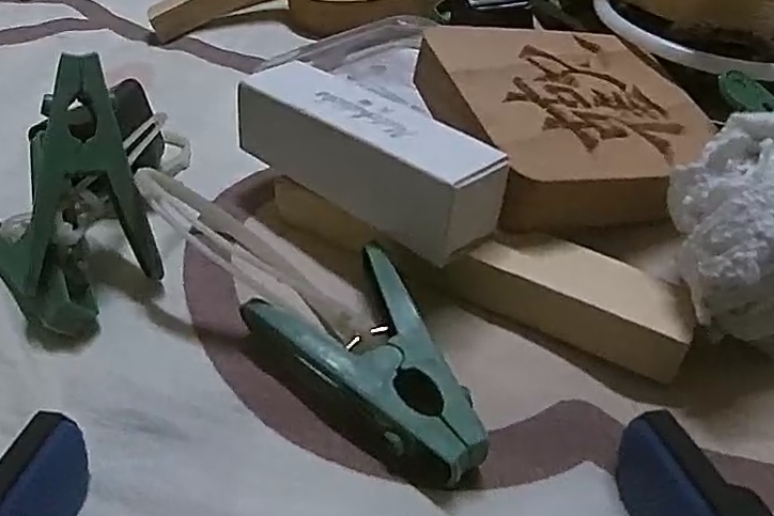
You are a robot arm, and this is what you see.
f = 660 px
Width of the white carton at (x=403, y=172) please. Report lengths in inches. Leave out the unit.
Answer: 1.0
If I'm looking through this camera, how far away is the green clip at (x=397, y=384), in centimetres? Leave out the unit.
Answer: 11.3
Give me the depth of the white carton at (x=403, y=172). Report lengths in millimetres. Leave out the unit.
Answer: 123
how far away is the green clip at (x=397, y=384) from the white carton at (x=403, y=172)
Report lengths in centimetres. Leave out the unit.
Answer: 3.9
